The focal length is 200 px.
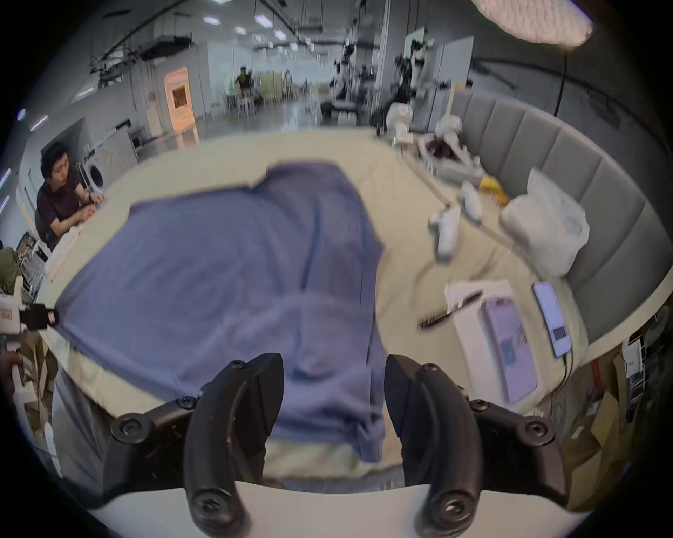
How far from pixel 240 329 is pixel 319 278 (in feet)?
0.39

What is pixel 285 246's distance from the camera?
30.2cm

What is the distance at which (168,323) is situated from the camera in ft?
0.67

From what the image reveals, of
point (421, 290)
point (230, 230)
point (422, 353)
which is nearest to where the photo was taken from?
point (422, 353)

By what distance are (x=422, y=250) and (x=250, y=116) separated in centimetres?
542.3

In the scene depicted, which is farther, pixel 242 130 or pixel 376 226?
pixel 242 130

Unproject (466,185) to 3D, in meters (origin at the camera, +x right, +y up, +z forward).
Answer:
(0.332, 0.215, 0.409)

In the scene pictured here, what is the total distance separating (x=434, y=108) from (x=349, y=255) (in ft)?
11.32

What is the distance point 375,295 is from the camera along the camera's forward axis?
256 millimetres

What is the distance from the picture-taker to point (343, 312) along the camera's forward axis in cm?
23.1

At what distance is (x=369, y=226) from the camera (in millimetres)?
337

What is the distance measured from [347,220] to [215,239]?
23.7 cm

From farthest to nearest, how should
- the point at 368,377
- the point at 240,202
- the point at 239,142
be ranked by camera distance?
1. the point at 239,142
2. the point at 240,202
3. the point at 368,377

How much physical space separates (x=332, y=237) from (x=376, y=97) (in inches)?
174.28

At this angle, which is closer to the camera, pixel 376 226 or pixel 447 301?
pixel 447 301

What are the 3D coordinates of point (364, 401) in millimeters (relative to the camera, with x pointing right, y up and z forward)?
(25, -120, 155)

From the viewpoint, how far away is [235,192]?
1.317 ft

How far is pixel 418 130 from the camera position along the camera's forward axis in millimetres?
1943

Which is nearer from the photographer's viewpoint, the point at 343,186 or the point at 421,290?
the point at 421,290

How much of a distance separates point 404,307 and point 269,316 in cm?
16.9

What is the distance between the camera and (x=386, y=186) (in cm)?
43.7

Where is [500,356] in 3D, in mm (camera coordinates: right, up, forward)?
(223, -119, 194)

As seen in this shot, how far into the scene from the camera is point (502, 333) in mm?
211
